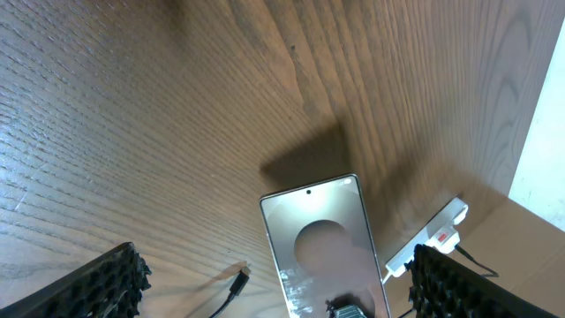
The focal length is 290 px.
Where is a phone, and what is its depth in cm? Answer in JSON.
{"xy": [319, 230], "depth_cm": 21.5}
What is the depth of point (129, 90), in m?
0.15
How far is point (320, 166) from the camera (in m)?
0.28
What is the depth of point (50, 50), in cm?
12.3
